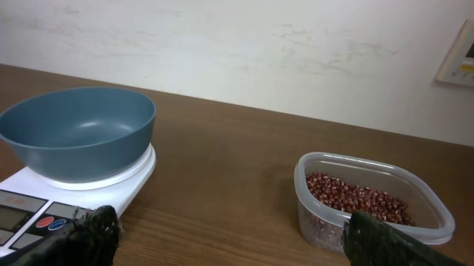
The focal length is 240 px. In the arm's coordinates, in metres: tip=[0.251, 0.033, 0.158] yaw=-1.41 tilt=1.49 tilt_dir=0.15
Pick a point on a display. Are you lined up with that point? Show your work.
Display: pixel (15, 214)
Going straight down, the gripper lands: below the picture
Offset right in the picture ≈ -0.223 m
Offset up in the picture ≈ 0.114 m
Picture right, in the arm's axes = (cos(yaw), sin(yaw)) = (cos(-1.41), sin(-1.41)) = (0.160, -0.987)
Picture up, in the arm's axes = (-sin(yaw), cos(yaw)) = (0.987, 0.160)
Move = offset right · picture right + offset up · picture up = -0.223 · (0.160, -0.987) + 0.114 · (0.987, 0.160) = (0.077, 0.238) m
Goal = tip + move = (0.251, 0.033) + (0.077, 0.238) = (0.328, 0.271) m
Distance to move = √(0.077² + 0.238²) = 0.250 m
Lined up (within 0.02 m)? 0.250 ≥ 0.02, so no
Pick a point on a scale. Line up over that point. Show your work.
Scale: pixel (41, 202)
Going straight down, the gripper lands: below the picture
Offset right in the picture ≈ -0.207 m
Offset up in the picture ≈ 0.131 m
Picture right, in the arm's axes = (cos(yaw), sin(yaw)) = (cos(-1.41), sin(-1.41)) = (0.160, -0.987)
Picture up, in the arm's axes = (-sin(yaw), cos(yaw)) = (0.987, 0.160)
Move = offset right · picture right + offset up · picture up = -0.207 · (0.160, -0.987) + 0.131 · (0.987, 0.160) = (0.096, 0.225) m
Goal = tip + move = (0.251, 0.033) + (0.096, 0.225) = (0.347, 0.258) m
Distance to move = √(0.096² + 0.225²) = 0.245 m
Lined up before the move (within 0.02 m)? 0.245 ≥ 0.02, so no
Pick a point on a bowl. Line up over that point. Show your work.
Bowl: pixel (76, 130)
Going straight down, the gripper lands: below the picture
Offset right in the picture ≈ -0.227 m
Offset up in the picture ≈ 0.247 m
Picture right, in the arm's axes = (cos(yaw), sin(yaw)) = (cos(-1.41), sin(-1.41)) = (0.160, -0.987)
Picture up, in the arm's axes = (-sin(yaw), cos(yaw)) = (0.987, 0.160)
Move = offset right · picture right + offset up · picture up = -0.227 · (0.160, -0.987) + 0.247 · (0.987, 0.160) = (0.207, 0.264) m
Goal = tip + move = (0.251, 0.033) + (0.207, 0.264) = (0.458, 0.297) m
Distance to move = √(0.207² + 0.264²) = 0.335 m
Lined up before the move (within 0.02 m)? 0.335 ≥ 0.02, so no
